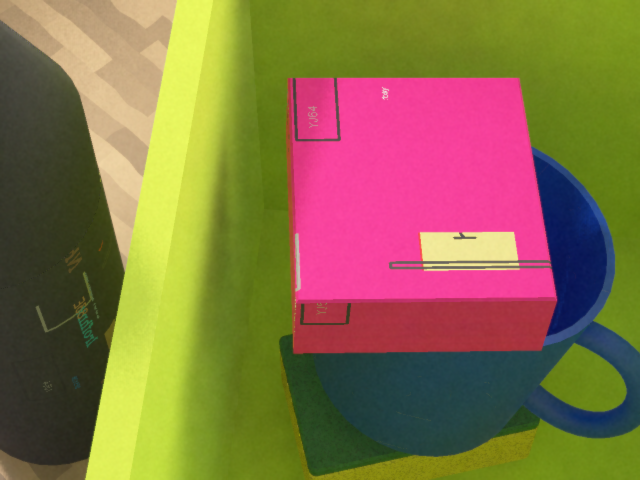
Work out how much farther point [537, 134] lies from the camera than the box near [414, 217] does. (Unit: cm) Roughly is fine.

14 centimetres behind.

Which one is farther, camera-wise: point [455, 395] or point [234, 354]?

Looks like point [234, 354].

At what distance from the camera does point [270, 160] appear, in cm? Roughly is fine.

61 centimetres or so.

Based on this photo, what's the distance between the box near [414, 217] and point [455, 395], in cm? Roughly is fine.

I get 8 centimetres.

